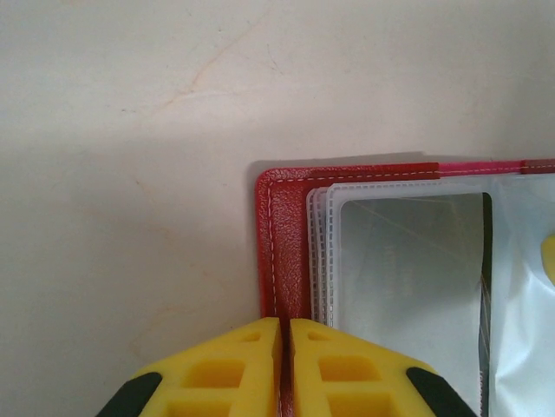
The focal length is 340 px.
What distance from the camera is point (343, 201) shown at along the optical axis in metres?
0.096

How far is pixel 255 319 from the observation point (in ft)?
0.306

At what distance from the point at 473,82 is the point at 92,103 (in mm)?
118

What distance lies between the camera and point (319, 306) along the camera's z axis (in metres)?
0.096

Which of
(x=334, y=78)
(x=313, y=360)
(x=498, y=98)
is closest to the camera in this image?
(x=313, y=360)

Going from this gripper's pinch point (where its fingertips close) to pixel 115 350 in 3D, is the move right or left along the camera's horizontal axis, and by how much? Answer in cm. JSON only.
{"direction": "left", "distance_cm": 4.0}

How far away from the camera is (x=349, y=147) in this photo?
10.0cm

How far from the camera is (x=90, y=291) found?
78 mm

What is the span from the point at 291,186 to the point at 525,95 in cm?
10.1

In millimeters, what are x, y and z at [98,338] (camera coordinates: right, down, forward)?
(-42, 31, 80)

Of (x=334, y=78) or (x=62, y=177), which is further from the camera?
(x=334, y=78)

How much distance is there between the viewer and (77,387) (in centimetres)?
7.9

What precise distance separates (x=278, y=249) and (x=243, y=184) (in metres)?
0.020

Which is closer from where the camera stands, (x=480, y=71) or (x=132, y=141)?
(x=132, y=141)

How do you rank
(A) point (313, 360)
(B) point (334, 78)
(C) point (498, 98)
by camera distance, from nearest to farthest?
(A) point (313, 360)
(B) point (334, 78)
(C) point (498, 98)

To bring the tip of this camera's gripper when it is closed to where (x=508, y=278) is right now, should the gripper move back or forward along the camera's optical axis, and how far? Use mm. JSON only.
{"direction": "forward", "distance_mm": 27}

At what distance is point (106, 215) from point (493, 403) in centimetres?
14.2

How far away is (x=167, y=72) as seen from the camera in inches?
3.19

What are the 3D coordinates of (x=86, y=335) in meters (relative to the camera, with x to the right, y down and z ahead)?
(-0.045, 0.030, 0.079)

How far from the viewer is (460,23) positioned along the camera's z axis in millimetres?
112

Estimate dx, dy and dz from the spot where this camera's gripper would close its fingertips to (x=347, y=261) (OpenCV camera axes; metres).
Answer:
(0.018, -0.020, 0.004)

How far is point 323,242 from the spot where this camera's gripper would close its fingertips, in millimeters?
28

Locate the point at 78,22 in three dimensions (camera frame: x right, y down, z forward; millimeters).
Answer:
(-44, -41, 74)

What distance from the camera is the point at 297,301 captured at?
0.095 m

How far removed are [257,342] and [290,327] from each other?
0.039 ft

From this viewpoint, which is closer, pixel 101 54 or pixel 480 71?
pixel 101 54

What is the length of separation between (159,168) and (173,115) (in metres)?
0.013
